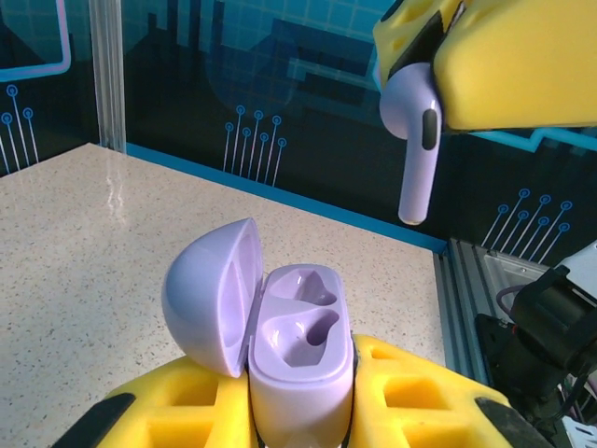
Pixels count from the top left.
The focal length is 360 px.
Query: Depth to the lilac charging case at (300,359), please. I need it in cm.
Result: Approximately 7.2 centimeters
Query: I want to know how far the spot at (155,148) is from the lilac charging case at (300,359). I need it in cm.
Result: Approximately 80.1 centimeters
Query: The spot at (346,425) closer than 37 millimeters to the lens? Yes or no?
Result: No
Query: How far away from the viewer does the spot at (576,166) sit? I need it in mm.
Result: Approximately 591 millimeters
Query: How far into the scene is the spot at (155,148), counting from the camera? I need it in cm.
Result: Approximately 78.5 centimeters
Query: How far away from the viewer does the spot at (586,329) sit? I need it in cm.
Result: Approximately 33.2 centimeters
